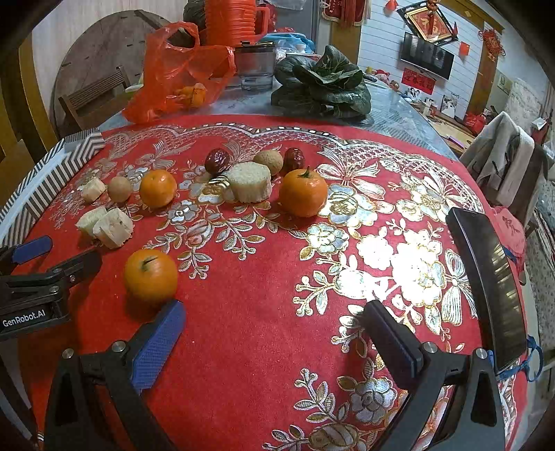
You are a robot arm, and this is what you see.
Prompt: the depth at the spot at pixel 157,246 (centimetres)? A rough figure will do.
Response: About 14 centimetres from the camera.

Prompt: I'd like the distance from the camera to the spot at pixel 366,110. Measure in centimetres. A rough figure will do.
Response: About 26 centimetres from the camera.

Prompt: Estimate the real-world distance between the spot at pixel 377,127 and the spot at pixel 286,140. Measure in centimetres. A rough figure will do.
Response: approx 17 centimetres

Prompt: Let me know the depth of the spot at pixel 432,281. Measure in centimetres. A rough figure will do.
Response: It's roughly 12 centimetres from the lens.

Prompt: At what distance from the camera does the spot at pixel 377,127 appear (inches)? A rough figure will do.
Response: Looks like 11 inches.

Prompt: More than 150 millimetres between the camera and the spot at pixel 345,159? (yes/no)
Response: yes

